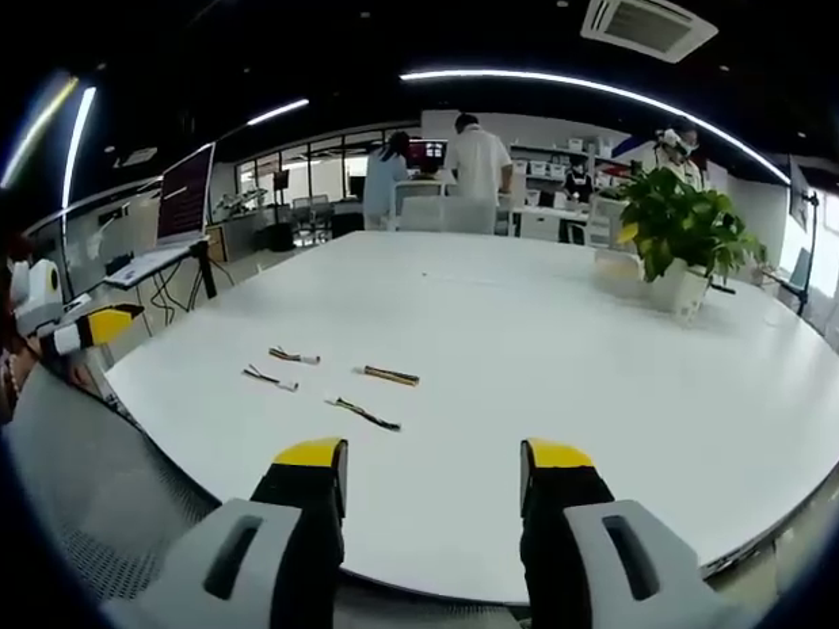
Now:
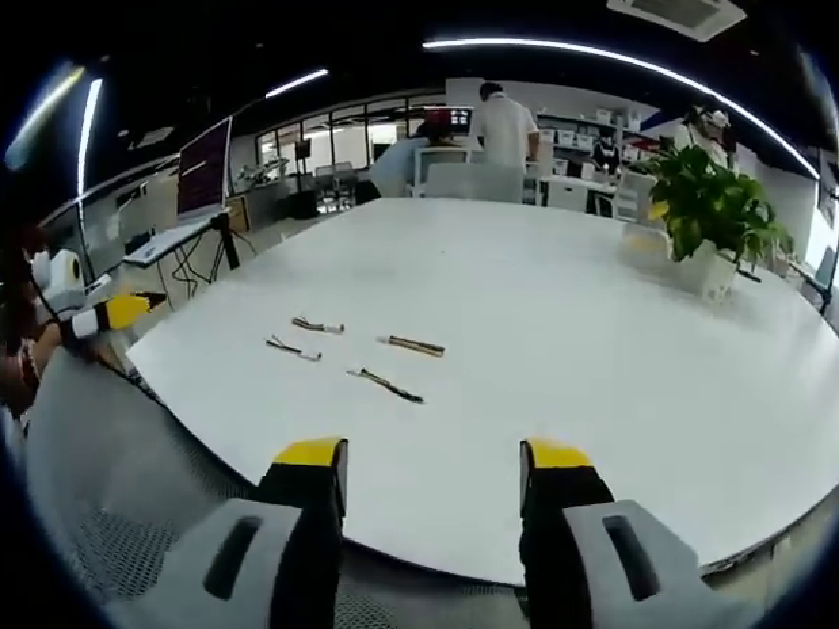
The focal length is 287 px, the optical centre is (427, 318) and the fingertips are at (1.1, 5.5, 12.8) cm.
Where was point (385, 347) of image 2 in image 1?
[361, 377]
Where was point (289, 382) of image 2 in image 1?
[266, 412]
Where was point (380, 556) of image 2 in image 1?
[369, 583]
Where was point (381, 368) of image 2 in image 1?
[357, 397]
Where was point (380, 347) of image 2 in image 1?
[355, 378]
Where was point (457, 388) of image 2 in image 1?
[434, 413]
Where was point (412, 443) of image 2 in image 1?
[392, 469]
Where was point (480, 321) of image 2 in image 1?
[454, 350]
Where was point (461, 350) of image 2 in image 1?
[436, 378]
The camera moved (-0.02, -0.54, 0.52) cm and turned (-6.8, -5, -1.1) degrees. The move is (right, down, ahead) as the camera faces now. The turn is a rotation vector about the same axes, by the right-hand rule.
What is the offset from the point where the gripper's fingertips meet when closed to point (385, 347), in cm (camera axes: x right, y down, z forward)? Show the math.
Match in image 1: (361, 377)
Lens distortion: small
Corrected for the turn = (361, 377) rotated by (6.8, 5, 1.1) degrees = (387, 341)
Shift in y = 341 - 347 = -6 px, too small to triangulate
Depth by eye ~ 33.3 cm
Right of the camera = (x - centre x) * depth / focal length = (385 - 427) * 33.3 / 287 = -4.9 cm
Down from the camera = (y - centre y) * depth / focal length = (347 - 318) * 33.3 / 287 = 3.4 cm
Offset = (right, down, depth) - fingertips = (-4.9, 3.4, 33.3) - (1.1, 5.5, 12.8) = (-6.0, -2.1, 20.5) cm
Is that point where the fingertips would close? no
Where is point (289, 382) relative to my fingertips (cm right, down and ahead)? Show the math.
Match in image 1: (266, 412)
Lens distortion: too large to triangulate
Depth by eye ~ 28.4 cm
Right of the camera ~ -15.3 cm
Down from the camera ~ 7.1 cm
Offset = (right, down, depth) - fingertips = (-15.3, 7.1, 28.4) - (1.1, 5.5, 12.8) = (-16.4, 1.6, 15.6) cm
Is that point where the fingertips would close? no
